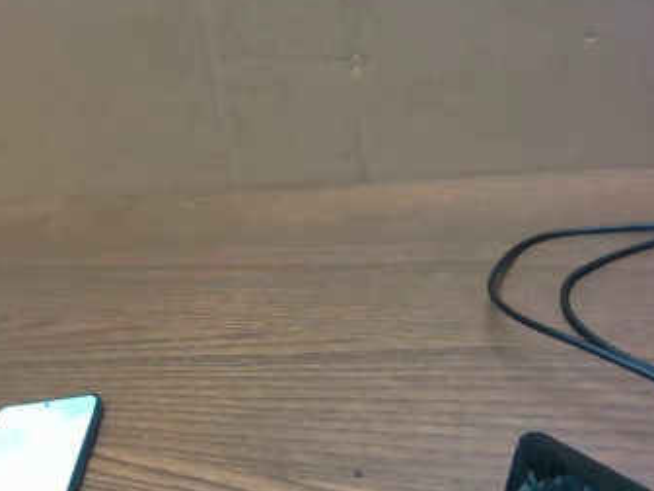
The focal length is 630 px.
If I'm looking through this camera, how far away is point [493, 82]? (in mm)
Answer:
584 mm
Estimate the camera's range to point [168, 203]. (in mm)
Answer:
680 mm
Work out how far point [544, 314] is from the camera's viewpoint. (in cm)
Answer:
42.4 cm
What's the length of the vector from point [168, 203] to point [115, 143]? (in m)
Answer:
0.104 m
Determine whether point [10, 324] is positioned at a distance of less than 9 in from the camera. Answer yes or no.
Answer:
no
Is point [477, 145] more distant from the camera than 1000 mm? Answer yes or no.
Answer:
no
